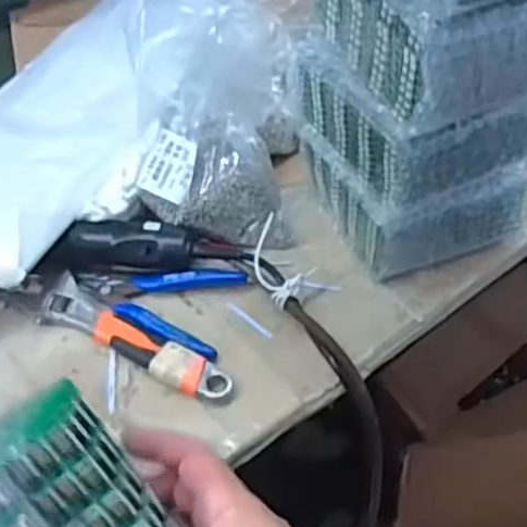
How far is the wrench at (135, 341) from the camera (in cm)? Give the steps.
Edge pixels: (44, 294), (234, 392)
Physical size across the line of sight: about 16.0 cm
Apparent size = sqrt((234 - 44)^2 + (392 - 294)^2) = 214 px
Focal length: about 710 px
Depth = focal length * physical size / apparent size = 710 * 16.0 / 214 = 53.1 cm
